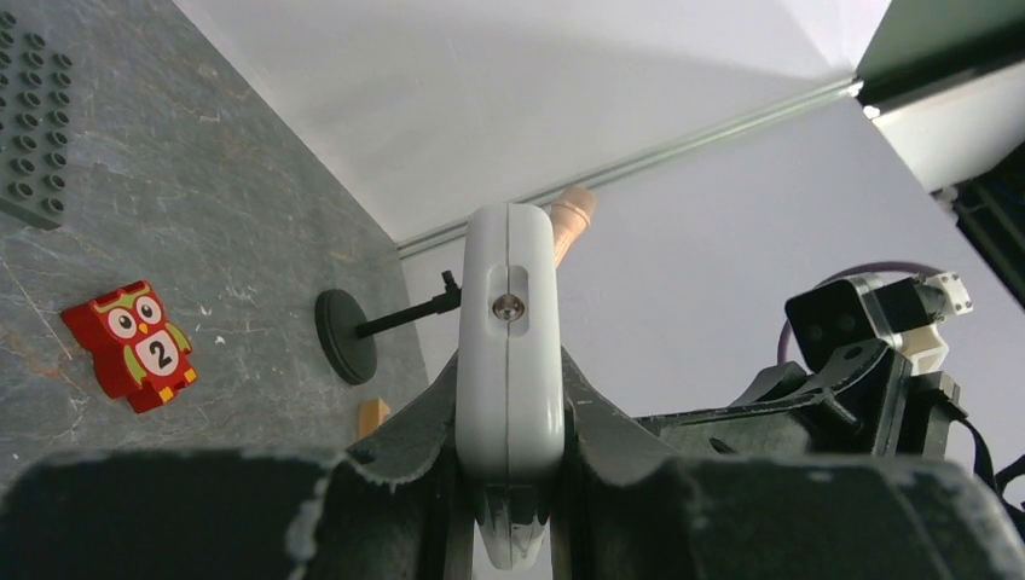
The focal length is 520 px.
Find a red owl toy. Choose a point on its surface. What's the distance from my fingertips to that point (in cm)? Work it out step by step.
Where the fingertips would meet: at (512, 359), depth ≈ 14.9 cm
Red owl toy: at (119, 325), depth ≈ 28.7 cm
Ahead = object depth - fingertip depth = 28.7 - 14.9 = 13.8 cm
Right of the fingertips ≈ -22.1 cm
Down from the fingertips ≈ 0.0 cm
Total distance = √(ahead² + right² + down²) = √(13.8² + (-22.1)² + 0.0²) = 26.1 cm
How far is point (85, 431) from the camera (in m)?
0.266
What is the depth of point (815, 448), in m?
0.193
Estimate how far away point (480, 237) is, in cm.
9.5
